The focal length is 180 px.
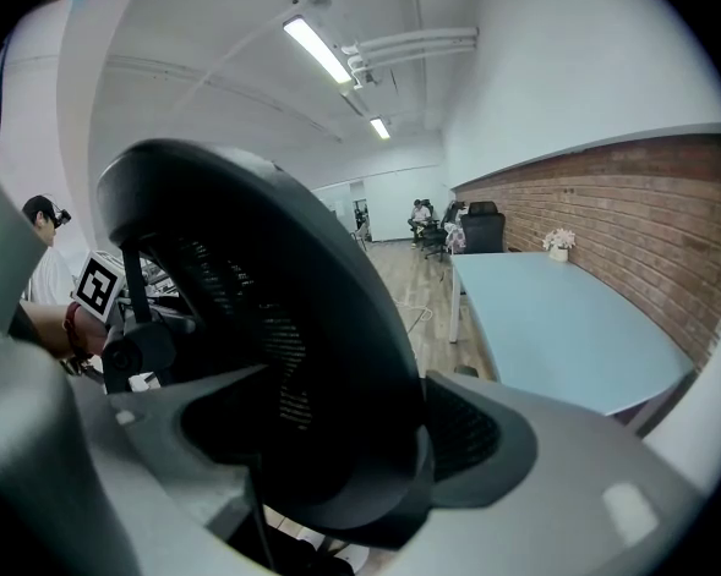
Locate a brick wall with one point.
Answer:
(620, 213)

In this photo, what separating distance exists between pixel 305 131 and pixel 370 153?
2034 mm

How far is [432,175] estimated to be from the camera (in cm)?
460.4

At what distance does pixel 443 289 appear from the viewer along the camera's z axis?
8.138ft

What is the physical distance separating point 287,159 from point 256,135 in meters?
2.170

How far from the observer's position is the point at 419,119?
337.7cm

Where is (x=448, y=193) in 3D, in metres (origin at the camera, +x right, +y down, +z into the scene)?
(2.576, -2.700, 4.707)

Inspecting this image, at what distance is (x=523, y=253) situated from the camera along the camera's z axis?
110.2cm

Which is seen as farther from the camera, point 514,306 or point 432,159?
point 432,159

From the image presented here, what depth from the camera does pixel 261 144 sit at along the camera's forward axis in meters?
3.509

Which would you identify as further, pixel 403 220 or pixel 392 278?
pixel 403 220

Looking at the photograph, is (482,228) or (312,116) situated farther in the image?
(312,116)

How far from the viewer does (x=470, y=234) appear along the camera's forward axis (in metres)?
2.020

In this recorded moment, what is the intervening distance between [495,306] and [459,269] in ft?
1.460

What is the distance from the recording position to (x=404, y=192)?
504.5 cm

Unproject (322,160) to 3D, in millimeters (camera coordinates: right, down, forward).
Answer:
(-1185, -4069, 5076)

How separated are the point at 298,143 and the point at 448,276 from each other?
16.813 ft

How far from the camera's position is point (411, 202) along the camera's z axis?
16.767 ft
